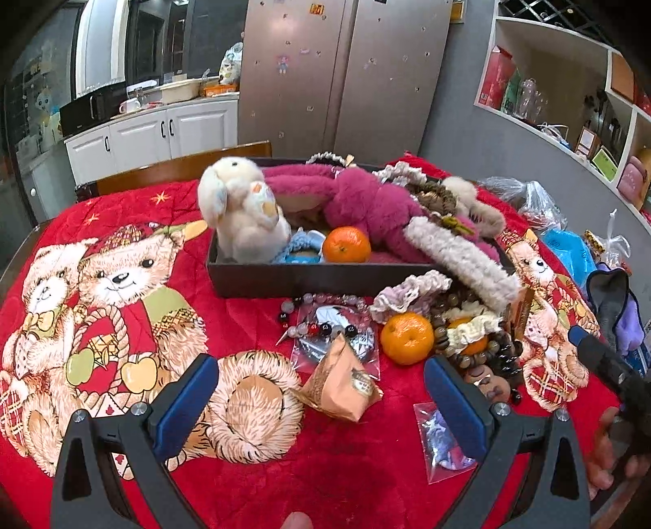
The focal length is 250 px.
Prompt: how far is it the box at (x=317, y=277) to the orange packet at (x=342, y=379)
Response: 84 millimetres

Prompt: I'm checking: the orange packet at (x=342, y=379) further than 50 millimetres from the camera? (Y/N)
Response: Y

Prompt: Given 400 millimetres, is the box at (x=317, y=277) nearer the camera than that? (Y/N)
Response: Y

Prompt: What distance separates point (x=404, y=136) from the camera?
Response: 1048 millimetres

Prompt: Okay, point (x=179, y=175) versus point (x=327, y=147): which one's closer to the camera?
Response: point (x=179, y=175)

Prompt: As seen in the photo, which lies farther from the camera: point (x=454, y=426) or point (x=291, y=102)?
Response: point (x=291, y=102)

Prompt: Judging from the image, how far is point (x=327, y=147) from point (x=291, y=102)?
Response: 281 millimetres

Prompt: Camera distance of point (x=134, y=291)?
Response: 186 millimetres

